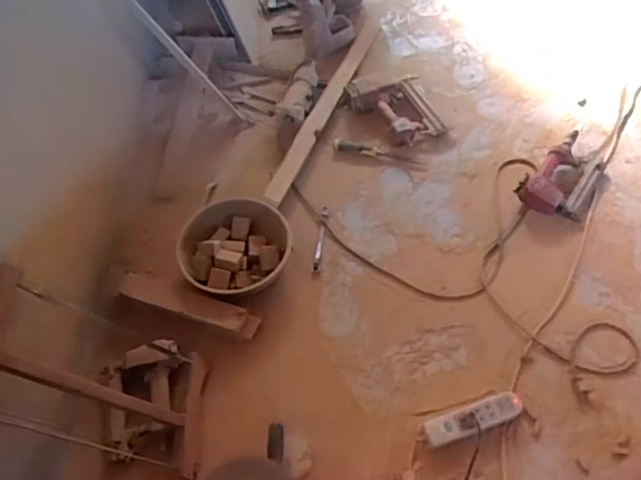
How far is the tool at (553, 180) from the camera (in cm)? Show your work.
Edges: (574, 129), (574, 220)
True size across the line of sight ~ 23.7 cm
Size in pixels = 220 - 129 = 91 px
Focal length ~ 580 px
Distance = focal length * true size / size in pixels = 580 * 23.7 / 91 = 151.1 cm
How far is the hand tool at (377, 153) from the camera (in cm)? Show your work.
Edges: (333, 147), (421, 161)
True size across the line of sight ~ 25.1 cm
Size in pixels = sqrt((421 - 333)**2 + (161 - 147)**2) = 89 px
Distance = focal length * true size / size in pixels = 580 * 25.1 / 89 = 163.6 cm
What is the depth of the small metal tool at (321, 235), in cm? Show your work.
Edges: (325, 206), (316, 272)
True size across the line of sight ~ 17.0 cm
Size in pixels = sqrt((325 - 316)**2 + (272 - 206)**2) = 67 px
Distance = focal length * true size / size in pixels = 580 * 17.0 / 67 = 147.2 cm
